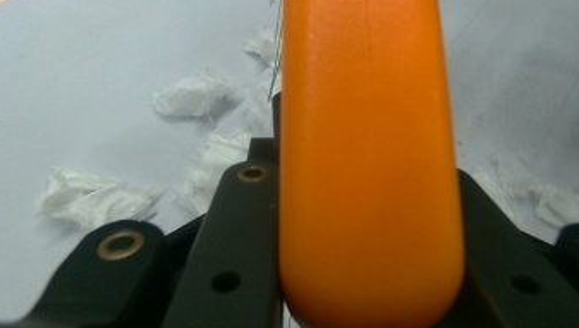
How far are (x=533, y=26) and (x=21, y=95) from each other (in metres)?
0.40

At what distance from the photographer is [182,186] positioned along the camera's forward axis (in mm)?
218

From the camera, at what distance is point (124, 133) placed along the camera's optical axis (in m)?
0.24

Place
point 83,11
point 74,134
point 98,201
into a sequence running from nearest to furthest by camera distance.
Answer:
point 98,201 → point 74,134 → point 83,11

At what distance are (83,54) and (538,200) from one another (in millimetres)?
321

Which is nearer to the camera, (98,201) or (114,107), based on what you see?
(98,201)

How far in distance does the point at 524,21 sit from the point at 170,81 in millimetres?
298

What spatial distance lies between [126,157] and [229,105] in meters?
0.07

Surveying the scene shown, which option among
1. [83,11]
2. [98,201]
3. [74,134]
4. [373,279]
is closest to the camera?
[373,279]

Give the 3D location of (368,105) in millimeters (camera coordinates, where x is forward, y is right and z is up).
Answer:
(61, 13, 10)

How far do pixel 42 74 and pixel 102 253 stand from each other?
0.830 ft

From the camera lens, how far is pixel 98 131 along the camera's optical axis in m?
0.24

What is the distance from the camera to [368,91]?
0.202 feet

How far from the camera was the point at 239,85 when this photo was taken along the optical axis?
26.0 cm

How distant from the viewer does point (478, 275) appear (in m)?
0.05

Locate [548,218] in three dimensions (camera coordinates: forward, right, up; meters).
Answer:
(0.211, 0.151, -0.032)

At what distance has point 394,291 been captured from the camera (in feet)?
0.18

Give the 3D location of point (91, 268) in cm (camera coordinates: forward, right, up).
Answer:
(6.1, -3.2, -1.7)

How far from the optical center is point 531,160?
9.21 inches

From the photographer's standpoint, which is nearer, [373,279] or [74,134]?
[373,279]

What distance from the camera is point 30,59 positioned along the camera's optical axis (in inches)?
10.58

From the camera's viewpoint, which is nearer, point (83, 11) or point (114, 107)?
point (114, 107)

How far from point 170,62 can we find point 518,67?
26.3 cm
